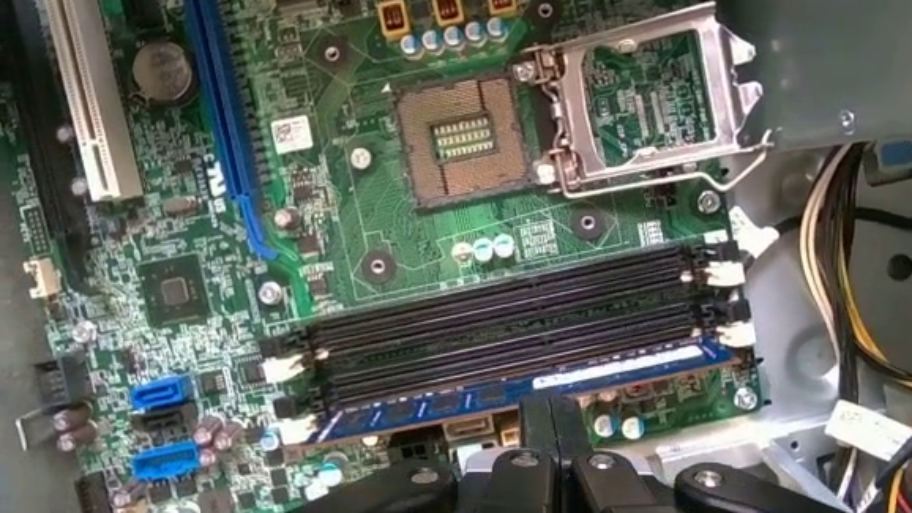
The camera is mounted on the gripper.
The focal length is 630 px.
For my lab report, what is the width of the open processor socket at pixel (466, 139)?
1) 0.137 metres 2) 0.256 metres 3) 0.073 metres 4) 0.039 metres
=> 4)
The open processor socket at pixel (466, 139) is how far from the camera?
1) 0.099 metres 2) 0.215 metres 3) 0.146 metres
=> 2)
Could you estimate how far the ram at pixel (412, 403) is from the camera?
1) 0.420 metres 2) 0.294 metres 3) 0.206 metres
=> 3)
